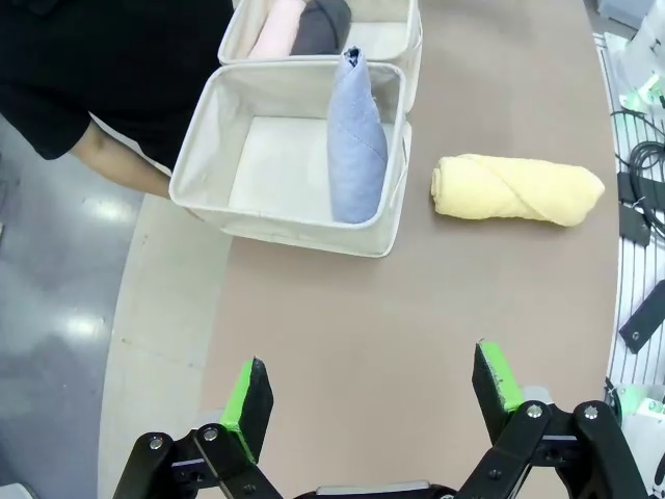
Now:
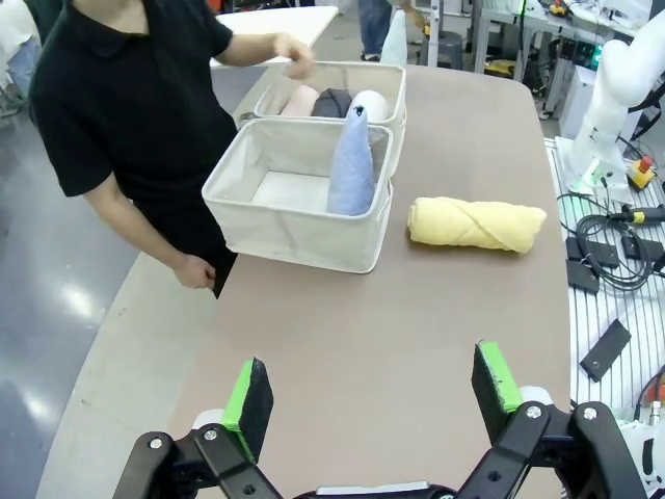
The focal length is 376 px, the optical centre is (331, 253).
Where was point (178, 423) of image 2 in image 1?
hidden
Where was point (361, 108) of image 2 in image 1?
[356, 51]
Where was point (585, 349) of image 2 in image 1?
[627, 315]
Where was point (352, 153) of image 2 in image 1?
[350, 117]
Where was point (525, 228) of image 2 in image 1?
[576, 203]
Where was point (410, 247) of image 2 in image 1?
[436, 218]
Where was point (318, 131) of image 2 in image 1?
[305, 73]
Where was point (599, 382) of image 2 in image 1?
[635, 354]
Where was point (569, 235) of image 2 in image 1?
[621, 168]
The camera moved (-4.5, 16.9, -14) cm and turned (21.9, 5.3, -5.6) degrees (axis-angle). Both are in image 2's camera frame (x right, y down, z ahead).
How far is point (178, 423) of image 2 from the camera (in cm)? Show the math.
Same point in image 1: hidden, so can't triangulate
Depth by eye: about 50.4 cm
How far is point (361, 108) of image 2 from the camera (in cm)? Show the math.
Same point in image 1: (356, 51)
Lens distortion: too large to triangulate
Depth by eye: about 58.4 cm
